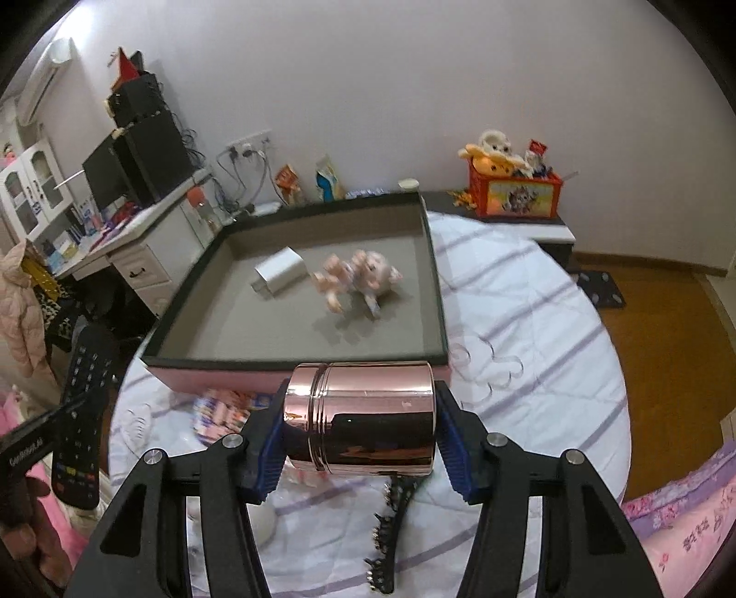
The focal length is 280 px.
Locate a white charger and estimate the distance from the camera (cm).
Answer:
(280, 271), 30.7 cm

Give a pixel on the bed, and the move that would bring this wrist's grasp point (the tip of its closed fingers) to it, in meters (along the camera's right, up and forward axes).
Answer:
(529, 322), offset (0.151, 0.030, 0.098)

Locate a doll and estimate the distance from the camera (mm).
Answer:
(358, 278), 249 mm

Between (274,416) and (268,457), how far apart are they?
1.8 cm

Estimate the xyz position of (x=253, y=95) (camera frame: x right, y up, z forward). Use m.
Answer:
(-0.446, 0.897, 0.833)

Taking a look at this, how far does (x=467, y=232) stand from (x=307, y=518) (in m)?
0.347

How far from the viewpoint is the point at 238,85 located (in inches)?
31.17

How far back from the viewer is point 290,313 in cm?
29.1

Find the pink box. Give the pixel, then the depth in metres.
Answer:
(261, 379), 0.202 metres

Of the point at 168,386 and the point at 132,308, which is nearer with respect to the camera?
the point at 168,386

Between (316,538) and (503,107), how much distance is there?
126.3 cm

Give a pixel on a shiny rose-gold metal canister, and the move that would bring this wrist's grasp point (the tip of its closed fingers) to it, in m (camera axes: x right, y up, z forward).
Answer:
(360, 416), offset (-0.002, 0.003, -0.038)

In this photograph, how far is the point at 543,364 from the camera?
0.198m

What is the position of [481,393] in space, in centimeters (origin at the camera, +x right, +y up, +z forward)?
(9.1, -5.9, 19.7)

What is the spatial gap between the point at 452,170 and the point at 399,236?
0.895 meters

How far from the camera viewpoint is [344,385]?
0.097m

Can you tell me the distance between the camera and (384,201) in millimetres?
329

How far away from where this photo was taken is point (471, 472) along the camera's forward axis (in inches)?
2.60

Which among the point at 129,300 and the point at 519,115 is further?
the point at 129,300

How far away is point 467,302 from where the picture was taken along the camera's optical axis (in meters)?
0.259

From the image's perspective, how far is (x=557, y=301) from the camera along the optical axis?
0.234m
